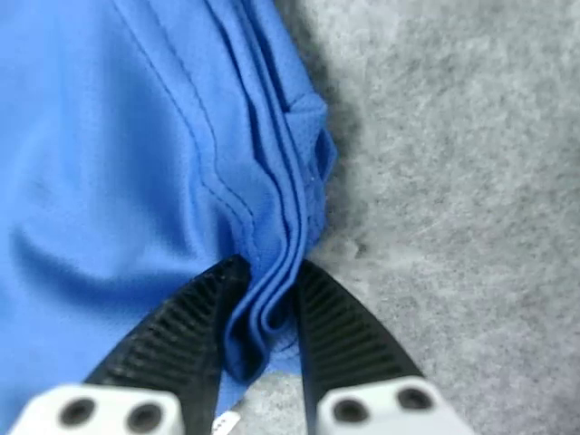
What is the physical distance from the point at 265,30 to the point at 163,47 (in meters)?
0.030

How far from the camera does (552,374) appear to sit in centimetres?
13.2

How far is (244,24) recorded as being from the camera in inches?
4.22

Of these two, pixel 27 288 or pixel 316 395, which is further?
pixel 27 288

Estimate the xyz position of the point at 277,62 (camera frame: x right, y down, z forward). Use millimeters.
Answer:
(-2, -40, 109)

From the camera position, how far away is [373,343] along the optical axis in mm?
93

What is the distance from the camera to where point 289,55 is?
0.109 m

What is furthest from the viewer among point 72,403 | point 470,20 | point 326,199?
point 326,199

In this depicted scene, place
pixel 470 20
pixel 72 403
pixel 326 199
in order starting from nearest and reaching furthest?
pixel 72 403
pixel 470 20
pixel 326 199

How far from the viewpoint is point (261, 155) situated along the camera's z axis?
11.6cm

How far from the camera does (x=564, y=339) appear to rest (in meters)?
0.127

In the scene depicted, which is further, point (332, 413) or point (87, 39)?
point (87, 39)

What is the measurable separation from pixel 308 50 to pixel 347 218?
48 millimetres

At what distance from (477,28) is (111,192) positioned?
113 millimetres

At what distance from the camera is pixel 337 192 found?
12.0 centimetres

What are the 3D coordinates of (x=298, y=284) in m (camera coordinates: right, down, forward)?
(0.004, 0.020, 0.116)

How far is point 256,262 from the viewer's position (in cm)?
12.4

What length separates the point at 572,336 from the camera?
4.98 inches

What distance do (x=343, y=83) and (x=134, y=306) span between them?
99 millimetres

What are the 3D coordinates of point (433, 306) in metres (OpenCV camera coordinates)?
(0.046, 0.029, 0.128)

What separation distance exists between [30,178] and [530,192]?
14.8cm

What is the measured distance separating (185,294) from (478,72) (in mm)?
94
